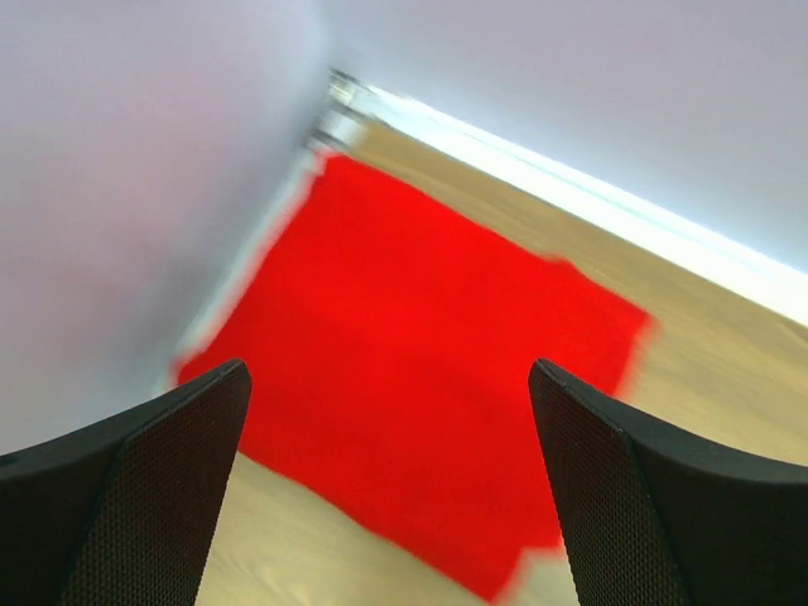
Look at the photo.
Input: How far apart are the jaw tips and the red cloth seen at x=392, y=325?
Output: 0.20 meters.
